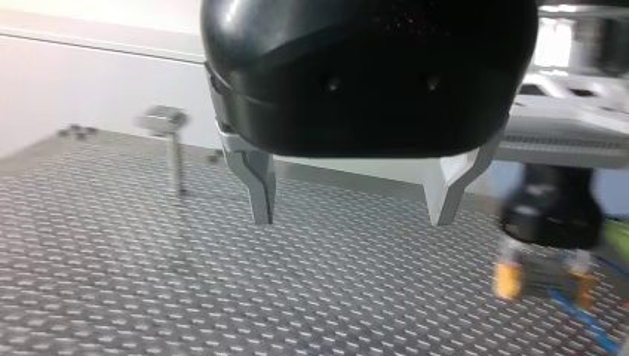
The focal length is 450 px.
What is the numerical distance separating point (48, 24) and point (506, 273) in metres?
1.375

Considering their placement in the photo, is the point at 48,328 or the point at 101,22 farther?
the point at 101,22

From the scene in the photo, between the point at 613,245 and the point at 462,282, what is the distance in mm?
257

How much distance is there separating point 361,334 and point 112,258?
25.4cm

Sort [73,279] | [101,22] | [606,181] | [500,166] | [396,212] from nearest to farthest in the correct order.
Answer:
[73,279] → [396,212] → [606,181] → [500,166] → [101,22]

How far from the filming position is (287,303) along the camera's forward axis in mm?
419

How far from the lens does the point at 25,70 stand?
3.992ft

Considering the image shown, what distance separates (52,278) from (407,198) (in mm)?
439

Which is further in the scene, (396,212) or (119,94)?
(119,94)

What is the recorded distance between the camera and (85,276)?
419 mm

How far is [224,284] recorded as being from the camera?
0.432 m

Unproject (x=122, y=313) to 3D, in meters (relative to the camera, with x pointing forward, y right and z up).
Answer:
(0.384, -0.167, -0.103)

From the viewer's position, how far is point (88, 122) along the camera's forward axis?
1.259 metres

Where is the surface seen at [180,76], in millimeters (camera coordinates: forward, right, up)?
(1145, -353, 293)

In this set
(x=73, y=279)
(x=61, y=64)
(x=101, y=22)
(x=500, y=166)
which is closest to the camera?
(x=73, y=279)

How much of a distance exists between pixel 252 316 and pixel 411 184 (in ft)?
1.208

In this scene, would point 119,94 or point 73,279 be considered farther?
point 119,94

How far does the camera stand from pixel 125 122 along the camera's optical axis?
1.238 meters

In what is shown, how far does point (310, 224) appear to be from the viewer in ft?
1.797

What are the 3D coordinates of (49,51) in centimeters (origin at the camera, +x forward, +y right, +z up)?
(117.7, -70.3, 36.7)

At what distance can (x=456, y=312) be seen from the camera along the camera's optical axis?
43.2 cm

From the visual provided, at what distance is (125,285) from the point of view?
416 mm

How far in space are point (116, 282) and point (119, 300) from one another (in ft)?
0.083
